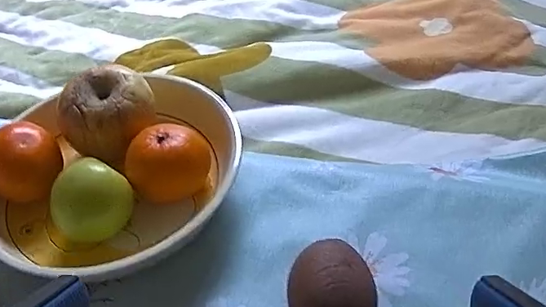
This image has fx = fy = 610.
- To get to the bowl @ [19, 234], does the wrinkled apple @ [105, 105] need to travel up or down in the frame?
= down
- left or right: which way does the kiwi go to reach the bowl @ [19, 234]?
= left
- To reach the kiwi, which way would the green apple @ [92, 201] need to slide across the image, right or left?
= right
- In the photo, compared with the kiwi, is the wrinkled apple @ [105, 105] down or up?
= up
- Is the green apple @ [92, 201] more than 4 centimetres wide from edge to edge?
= Yes
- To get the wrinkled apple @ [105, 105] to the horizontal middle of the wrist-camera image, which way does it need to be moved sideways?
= right
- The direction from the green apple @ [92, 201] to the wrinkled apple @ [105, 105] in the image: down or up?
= up
